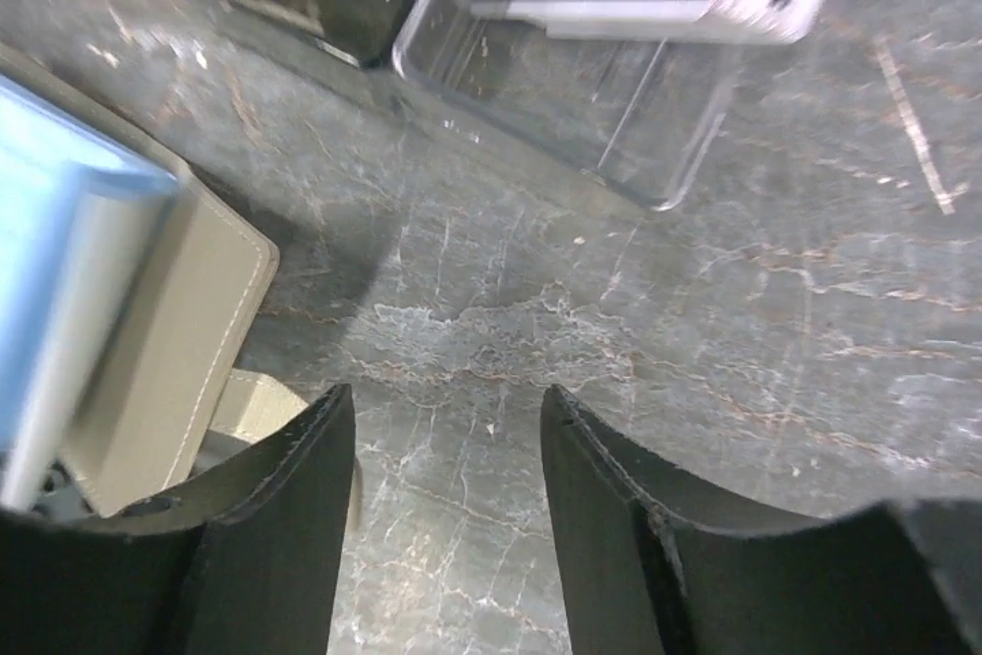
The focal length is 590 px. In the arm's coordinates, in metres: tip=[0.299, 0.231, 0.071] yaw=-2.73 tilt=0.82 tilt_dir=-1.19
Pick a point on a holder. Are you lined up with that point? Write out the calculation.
Holder: pixel (152, 355)
Spot straight below the gripper: (442, 363)
Error right in the image ≈ -0.105 m
Error up in the image ≈ 0.003 m
Image right, in the arm's axes = (cos(yaw), sin(yaw)) = (cos(-2.73), sin(-2.73)) = (-0.916, -0.400)
Image up, in the arm's axes = (-sin(yaw), cos(yaw)) = (0.400, -0.916)
Move = error right * image right + error up * image up = -0.105 * (-0.916, -0.400) + 0.003 * (0.400, -0.916) = (0.097, 0.039) m
Goal = tip + move = (0.299, 0.231) + (0.097, 0.039) = (0.396, 0.270) m
Distance to move = sqrt(0.097^2 + 0.039^2) = 0.105 m
Lined up (within 0.02 m)? 0.105 >= 0.02, so no
